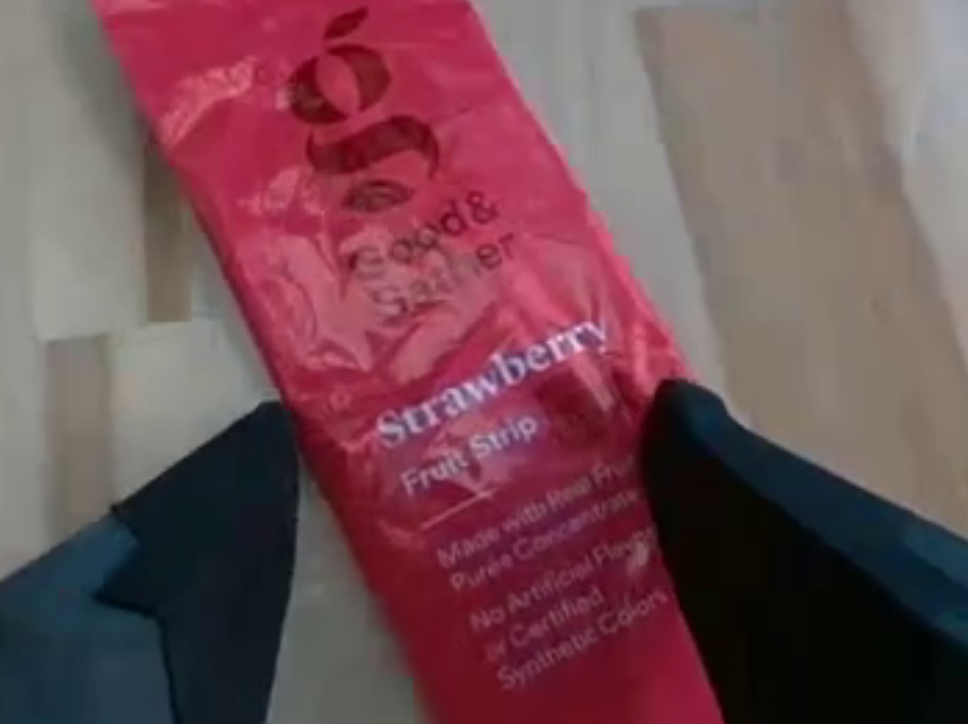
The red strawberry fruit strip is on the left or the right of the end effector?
left
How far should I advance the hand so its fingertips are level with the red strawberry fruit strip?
0.4 inches
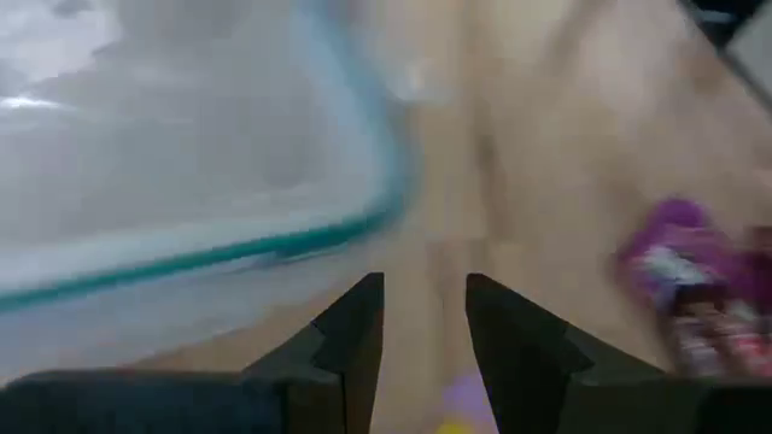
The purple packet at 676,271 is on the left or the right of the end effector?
right
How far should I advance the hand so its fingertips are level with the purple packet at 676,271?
3.5 inches
